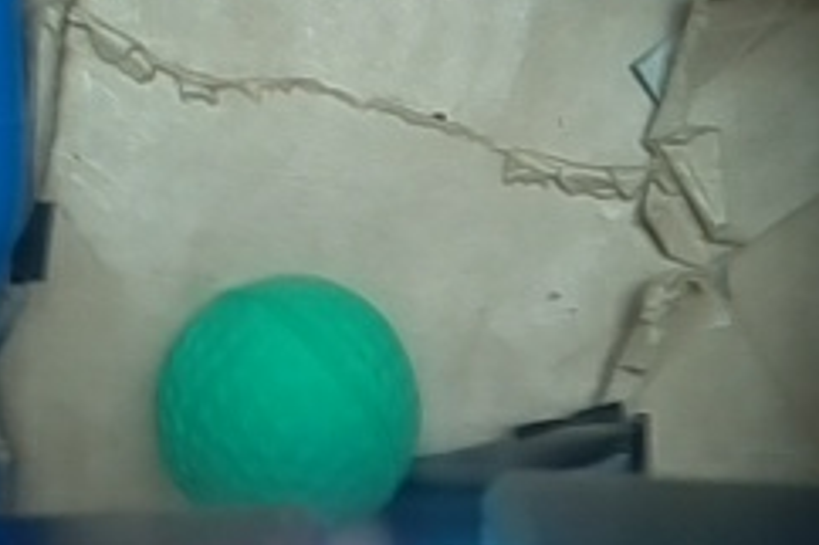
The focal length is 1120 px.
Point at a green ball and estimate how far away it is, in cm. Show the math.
Location: (292, 404)
Edge pixels: (160, 399), (417, 399)
Apparent size = 417 - 160 = 257 px
Real size ≈ 3.9 cm
Depth = focal length × real size / apparent size = 1120 × 3.9 / 257 = 17.0 cm
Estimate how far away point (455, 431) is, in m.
0.20
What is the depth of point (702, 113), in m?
0.20
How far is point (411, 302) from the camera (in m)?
0.20
